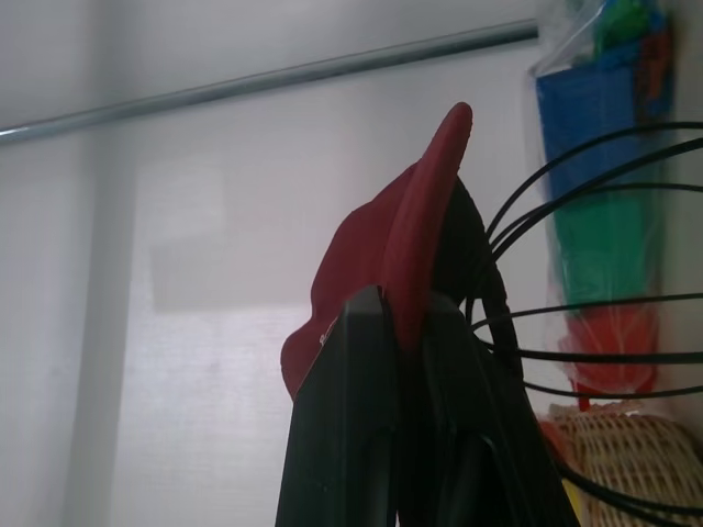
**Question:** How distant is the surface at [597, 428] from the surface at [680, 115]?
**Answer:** 12 inches

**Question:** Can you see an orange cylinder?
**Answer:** no

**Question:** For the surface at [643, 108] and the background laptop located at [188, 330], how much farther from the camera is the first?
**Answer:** no background laptop visible

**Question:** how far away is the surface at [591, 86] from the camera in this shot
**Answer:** 16 inches

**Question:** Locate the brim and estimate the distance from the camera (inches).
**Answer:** [423, 231], 3 inches

